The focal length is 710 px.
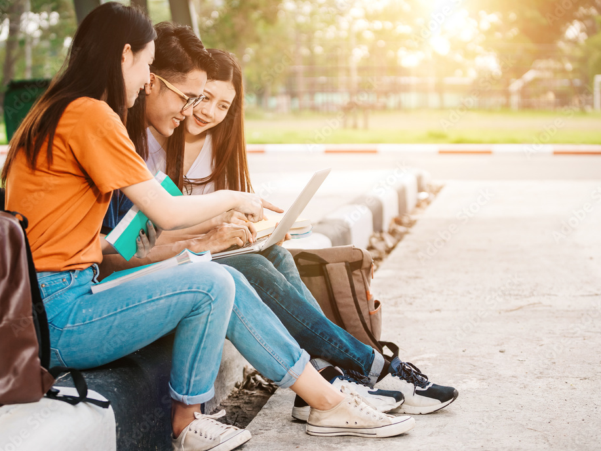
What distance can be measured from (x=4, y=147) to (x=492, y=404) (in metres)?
13.2

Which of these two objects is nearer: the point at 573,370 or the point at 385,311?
the point at 573,370

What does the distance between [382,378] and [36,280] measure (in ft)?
4.42

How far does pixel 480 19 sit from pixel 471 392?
27.7m

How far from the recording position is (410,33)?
93.7ft

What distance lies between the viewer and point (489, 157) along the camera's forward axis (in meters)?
12.3

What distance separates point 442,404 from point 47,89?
168 centimetres

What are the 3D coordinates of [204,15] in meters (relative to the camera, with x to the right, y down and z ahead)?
(-3.89, -8.49, 28.50)

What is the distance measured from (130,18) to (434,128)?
18.3m

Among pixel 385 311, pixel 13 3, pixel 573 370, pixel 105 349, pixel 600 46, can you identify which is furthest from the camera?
pixel 600 46

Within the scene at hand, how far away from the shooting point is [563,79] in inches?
1032

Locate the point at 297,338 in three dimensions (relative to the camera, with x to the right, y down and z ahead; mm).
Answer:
(-9, 399, 2492)

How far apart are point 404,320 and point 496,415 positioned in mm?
1299

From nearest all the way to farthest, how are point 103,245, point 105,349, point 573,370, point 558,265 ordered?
1. point 105,349
2. point 103,245
3. point 573,370
4. point 558,265

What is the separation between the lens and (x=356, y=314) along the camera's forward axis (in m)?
2.81

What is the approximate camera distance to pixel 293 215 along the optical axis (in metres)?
2.55

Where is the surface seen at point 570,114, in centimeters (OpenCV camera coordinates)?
(901, -371, 2359)

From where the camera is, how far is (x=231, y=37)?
23852 millimetres

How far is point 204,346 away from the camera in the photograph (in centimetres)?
208

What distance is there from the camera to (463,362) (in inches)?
121

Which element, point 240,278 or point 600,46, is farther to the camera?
point 600,46

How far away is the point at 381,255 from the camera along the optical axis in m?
5.36

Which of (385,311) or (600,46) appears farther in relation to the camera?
(600,46)
